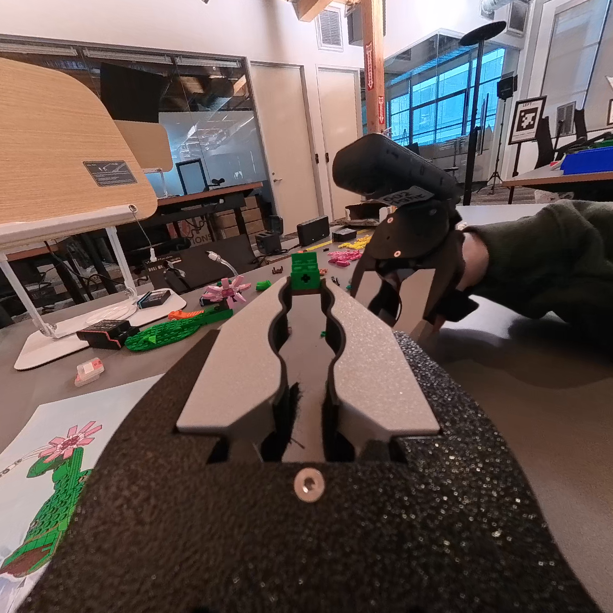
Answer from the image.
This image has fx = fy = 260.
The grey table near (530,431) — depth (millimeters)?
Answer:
163 mm
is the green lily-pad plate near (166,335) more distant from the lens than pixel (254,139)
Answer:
nope
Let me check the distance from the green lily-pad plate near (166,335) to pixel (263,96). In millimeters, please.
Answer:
4662 mm
